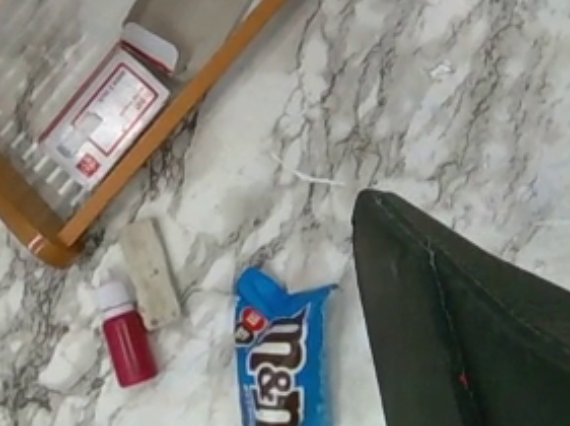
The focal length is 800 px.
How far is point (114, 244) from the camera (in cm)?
42.2
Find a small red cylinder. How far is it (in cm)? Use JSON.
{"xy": [122, 323], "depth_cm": 39.5}
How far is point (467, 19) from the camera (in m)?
0.382
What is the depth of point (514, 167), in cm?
36.6
